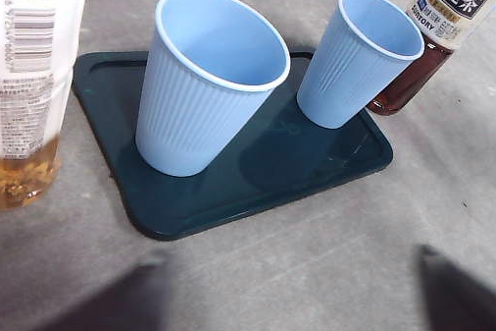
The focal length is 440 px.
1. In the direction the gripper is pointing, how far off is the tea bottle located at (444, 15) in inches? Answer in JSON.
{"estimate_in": 13.1}
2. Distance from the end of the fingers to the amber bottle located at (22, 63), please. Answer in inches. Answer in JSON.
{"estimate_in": 5.9}
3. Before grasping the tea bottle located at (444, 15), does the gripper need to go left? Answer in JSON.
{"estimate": false}
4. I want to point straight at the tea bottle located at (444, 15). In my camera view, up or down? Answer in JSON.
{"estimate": "up"}
